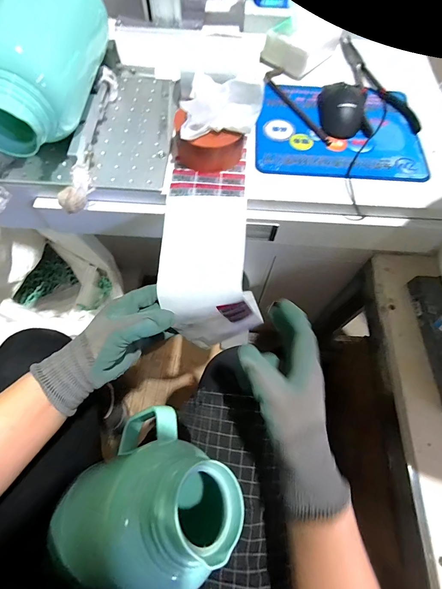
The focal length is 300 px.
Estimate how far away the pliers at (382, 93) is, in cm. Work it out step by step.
Edge pixels: (340, 41), (419, 133)
Physical size across the view ≈ 21.3 cm
Size in the image = √((419 − 340)² + (133 − 41)²) = 121 px
Depth = focal length × physical size / size in the image = 300 × 21.3 / 121 = 52.8 cm
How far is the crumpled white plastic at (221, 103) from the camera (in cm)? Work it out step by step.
Edge pixels: (179, 107), (261, 107)
Physical size across the view ≈ 10.7 cm
Size in the image = 261 − 179 = 82 px
Depth = focal length × physical size / size in the image = 300 × 10.7 / 82 = 39.1 cm
